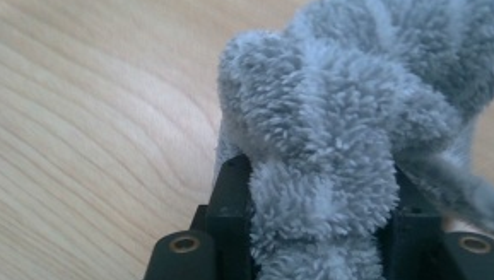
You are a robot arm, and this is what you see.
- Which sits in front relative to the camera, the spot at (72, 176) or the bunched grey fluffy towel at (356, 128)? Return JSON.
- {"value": "bunched grey fluffy towel at (356, 128)"}
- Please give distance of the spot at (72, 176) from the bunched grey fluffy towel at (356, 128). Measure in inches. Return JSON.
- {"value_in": 5.4}
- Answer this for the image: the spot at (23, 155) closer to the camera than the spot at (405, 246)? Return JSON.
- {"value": false}
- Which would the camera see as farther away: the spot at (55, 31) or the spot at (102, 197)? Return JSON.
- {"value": "spot at (55, 31)"}
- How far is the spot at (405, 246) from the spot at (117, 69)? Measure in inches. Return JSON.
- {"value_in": 6.4}
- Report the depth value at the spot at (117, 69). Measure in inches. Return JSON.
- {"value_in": 7.5}
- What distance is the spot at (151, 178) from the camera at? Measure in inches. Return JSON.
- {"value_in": 6.5}
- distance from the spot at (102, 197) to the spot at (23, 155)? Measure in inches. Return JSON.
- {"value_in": 1.7}
